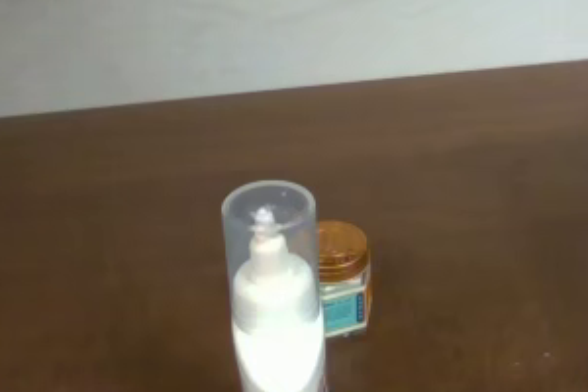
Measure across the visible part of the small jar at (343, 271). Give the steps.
Physical span ≈ 5.9 cm
Endpoints: (341, 223), (347, 334)
Span in pixels = √((347 − 341)² + (334 − 223)²) = 111 px
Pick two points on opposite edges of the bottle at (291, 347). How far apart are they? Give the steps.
Physical span ≈ 2.8 cm
Endpoints: (236, 352), (323, 345)
Span in pixels = √((323 − 236)² + (352 − 345)²) = 87 px
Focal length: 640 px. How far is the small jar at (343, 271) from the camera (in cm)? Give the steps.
Distance from the camera = focal length × physical span ÷ span in pixels = 640 × 5.9 ÷ 111 = 34.0 cm
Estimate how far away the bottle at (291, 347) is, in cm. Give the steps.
Distance from the camera = focal length × physical span ÷ span in pixels = 640 × 2.8 ÷ 87 = 20.6 cm
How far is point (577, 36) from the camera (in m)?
0.622
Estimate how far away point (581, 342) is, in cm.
31.9
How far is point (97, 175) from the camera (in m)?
0.515
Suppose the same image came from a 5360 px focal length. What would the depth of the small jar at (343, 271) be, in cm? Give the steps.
Distance from the camera = focal length × physical span ÷ span in pixels = 5360 × 5.9 ÷ 111 = 284.9 cm
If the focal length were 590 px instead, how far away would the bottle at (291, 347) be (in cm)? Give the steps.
Distance from the camera = focal length × physical span ÷ span in pixels = 590 × 2.8 ÷ 87 = 19.0 cm
